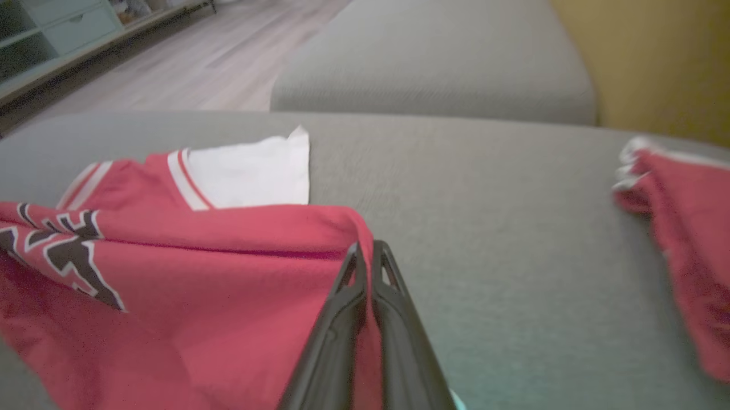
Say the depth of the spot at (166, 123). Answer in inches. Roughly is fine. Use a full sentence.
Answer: The estimated depth of the spot at (166, 123) from the camera is 14 inches.
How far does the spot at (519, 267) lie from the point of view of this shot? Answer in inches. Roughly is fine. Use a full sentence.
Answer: The spot at (519, 267) sits 7 inches from the camera.
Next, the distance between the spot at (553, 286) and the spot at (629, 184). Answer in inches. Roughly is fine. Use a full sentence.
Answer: The 3D distance between the spot at (553, 286) and the spot at (629, 184) comes to 4 inches.
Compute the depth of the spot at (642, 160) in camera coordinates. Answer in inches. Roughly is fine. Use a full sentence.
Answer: The distance between the lens and the spot at (642, 160) is 7 inches.
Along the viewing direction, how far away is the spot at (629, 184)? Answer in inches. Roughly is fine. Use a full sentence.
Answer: The spot at (629, 184) lies at roughly 7 inches from the camera.
